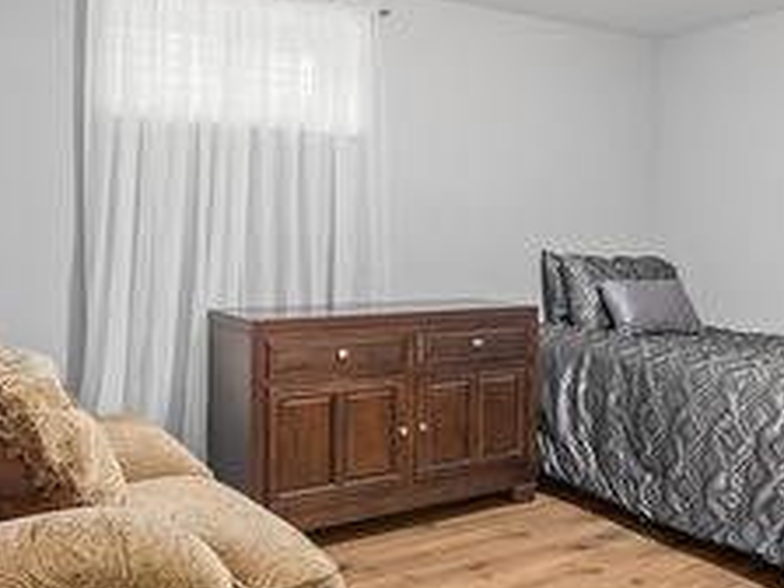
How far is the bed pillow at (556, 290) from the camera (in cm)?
411.3
